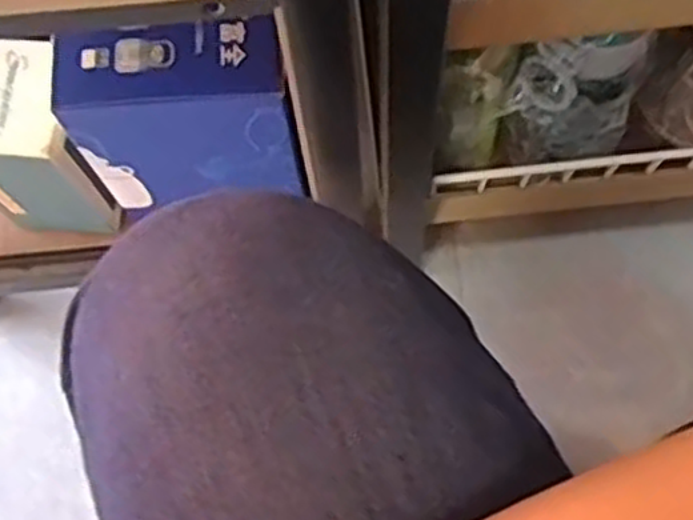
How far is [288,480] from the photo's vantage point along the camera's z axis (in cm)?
23.4

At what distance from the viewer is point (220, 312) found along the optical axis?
0.24 m

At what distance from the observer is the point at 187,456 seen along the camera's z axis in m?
0.24

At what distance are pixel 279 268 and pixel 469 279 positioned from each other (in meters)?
0.55

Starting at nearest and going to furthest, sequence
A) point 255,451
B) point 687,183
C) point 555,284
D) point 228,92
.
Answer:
point 255,451
point 228,92
point 687,183
point 555,284

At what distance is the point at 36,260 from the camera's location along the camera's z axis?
2.336 ft

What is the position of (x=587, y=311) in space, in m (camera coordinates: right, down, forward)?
(0.209, 0.045, 0.778)

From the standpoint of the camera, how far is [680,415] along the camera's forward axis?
750mm

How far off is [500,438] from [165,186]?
0.41m

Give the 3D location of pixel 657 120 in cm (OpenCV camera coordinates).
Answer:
(23.1, -10.4, 66.5)

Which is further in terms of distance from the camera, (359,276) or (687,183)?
(687,183)

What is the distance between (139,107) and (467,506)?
0.35 m

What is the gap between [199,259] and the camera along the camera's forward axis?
25.6 centimetres

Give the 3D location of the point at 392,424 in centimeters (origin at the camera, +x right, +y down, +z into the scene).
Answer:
(1.2, 4.4, 24.1)

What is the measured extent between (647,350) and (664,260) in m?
0.08

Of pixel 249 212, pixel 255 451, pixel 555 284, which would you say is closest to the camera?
pixel 255 451

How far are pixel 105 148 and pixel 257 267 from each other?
339 mm

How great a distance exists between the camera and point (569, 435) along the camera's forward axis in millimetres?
752

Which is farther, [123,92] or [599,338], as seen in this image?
[599,338]

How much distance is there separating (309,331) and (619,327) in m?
0.59

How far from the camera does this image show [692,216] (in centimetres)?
79.4

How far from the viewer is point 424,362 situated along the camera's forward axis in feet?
0.82
